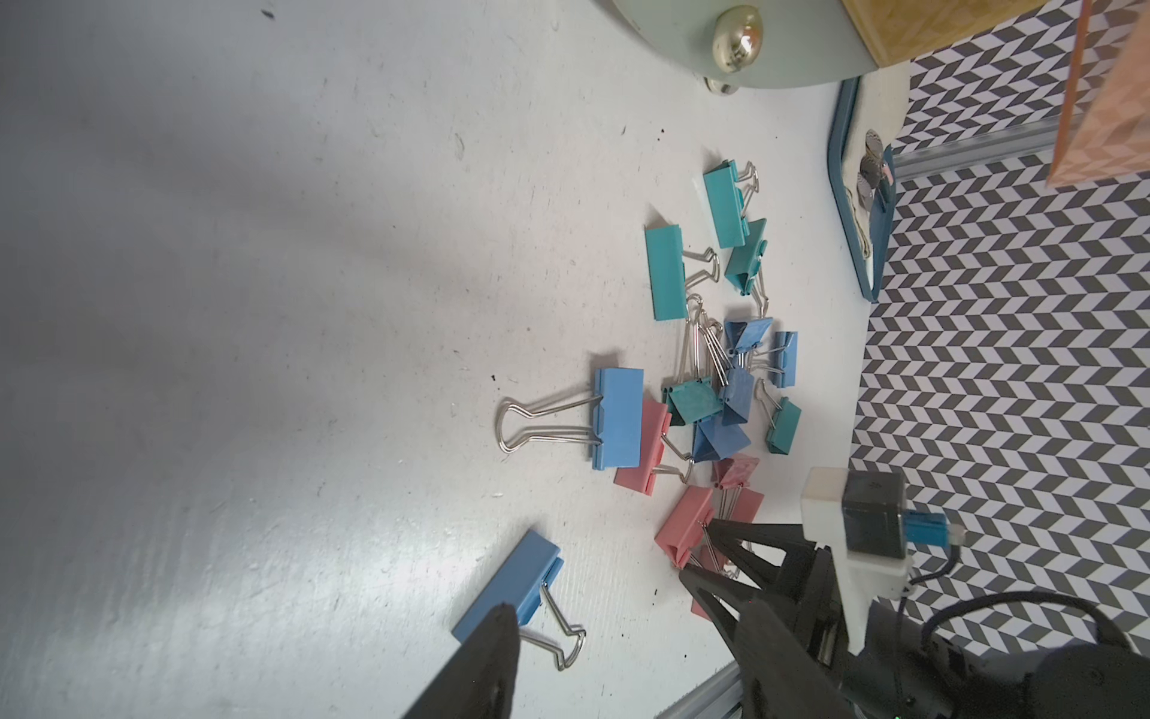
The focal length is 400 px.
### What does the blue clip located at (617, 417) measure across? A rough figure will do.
Around 3 centimetres across.

